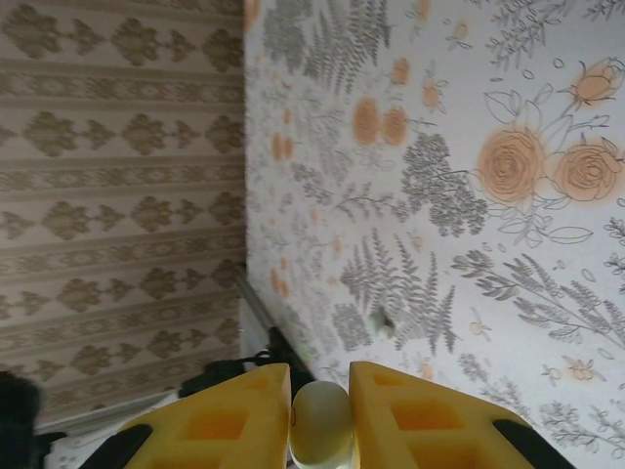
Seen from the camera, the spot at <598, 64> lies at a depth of 16.6 cm.
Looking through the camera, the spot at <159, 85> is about 63.0 cm away.
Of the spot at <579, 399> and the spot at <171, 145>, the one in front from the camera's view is the spot at <579, 399>.
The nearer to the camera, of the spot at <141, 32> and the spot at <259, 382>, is the spot at <259, 382>.
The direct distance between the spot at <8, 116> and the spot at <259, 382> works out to 68.2 cm.
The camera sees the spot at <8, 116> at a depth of 55.7 cm.
